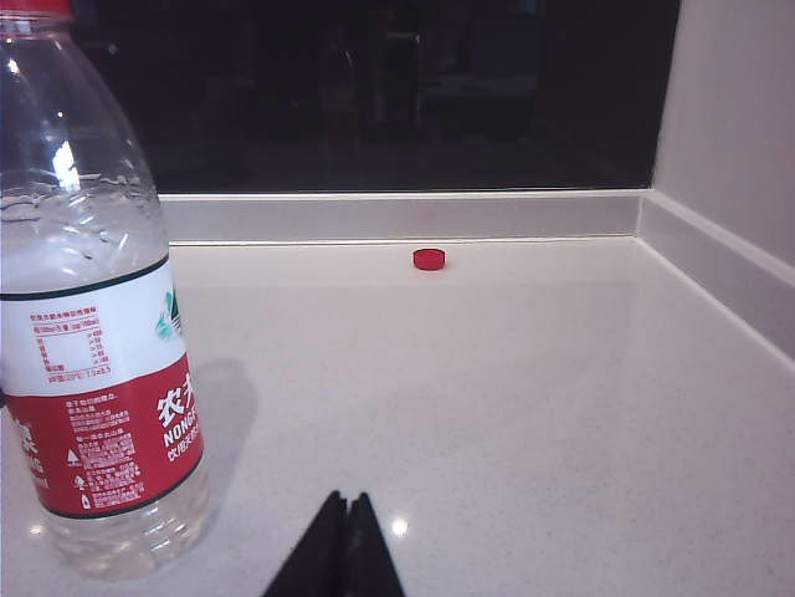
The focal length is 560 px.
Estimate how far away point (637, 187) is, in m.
0.661
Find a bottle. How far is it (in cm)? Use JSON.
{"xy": [92, 310], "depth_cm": 18.8}
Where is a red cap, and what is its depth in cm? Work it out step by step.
Location: (430, 260)
Edge pixels: (413, 259), (445, 259)
Span in pixels = 445 - 413 = 32 px
Real span ~ 3.3 cm
Distance = focal length * real span / span in pixels = 560 * 3.3 / 32 = 57.8 cm
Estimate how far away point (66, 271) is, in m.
0.181
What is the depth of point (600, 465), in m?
0.297
